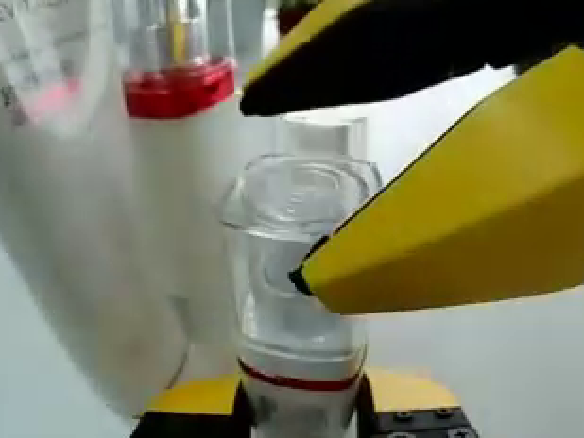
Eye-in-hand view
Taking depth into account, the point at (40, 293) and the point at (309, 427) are 7.5cm apart.
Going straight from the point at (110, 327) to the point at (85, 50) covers 7.3cm.
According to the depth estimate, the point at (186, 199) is 12.3cm from the camera.
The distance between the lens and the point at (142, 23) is 10.4cm.
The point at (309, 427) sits 9.2cm from the camera.
